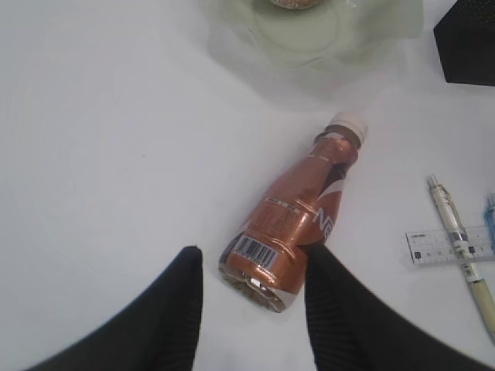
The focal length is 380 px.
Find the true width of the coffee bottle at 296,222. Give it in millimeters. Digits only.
53
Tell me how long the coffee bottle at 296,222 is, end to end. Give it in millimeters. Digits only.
161
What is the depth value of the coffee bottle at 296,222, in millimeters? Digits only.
249
